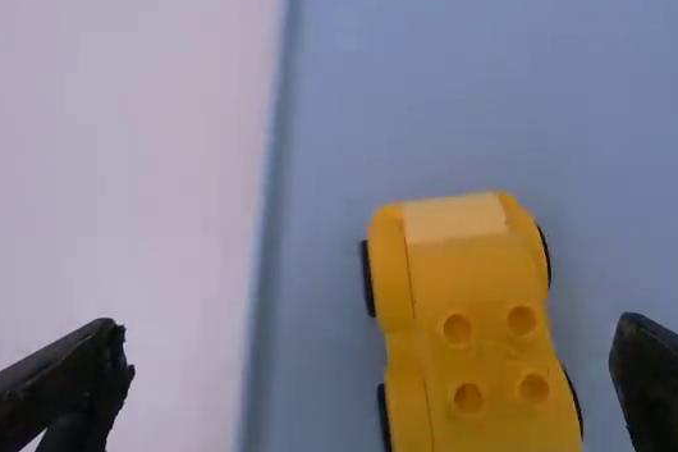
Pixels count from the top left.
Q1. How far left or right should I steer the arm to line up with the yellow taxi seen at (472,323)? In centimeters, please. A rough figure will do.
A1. 3 centimeters right

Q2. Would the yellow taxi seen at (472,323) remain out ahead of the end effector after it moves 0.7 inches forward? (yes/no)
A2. yes

